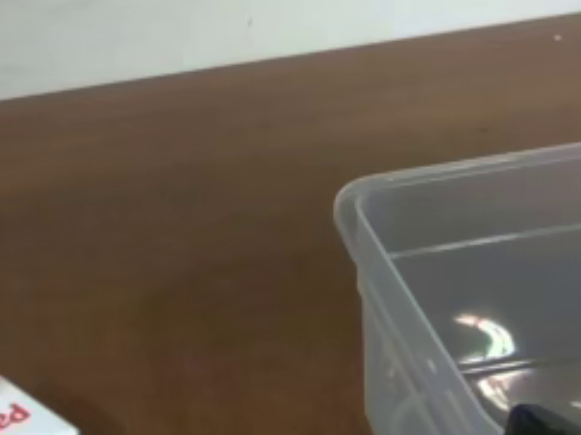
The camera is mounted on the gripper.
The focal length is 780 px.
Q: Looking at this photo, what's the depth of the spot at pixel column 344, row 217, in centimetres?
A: 26.7
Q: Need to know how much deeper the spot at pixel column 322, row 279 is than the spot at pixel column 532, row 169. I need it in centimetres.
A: 10.6
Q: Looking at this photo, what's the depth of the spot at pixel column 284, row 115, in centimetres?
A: 54.5
